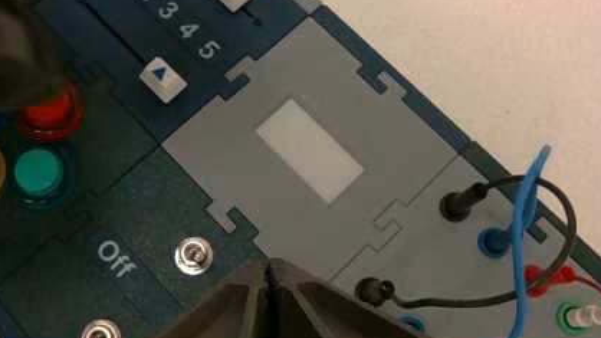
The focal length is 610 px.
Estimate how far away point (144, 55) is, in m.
0.295
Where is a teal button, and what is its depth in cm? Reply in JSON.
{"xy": [39, 164], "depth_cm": 27.1}
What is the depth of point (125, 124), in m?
0.285
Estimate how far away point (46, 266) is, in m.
0.268
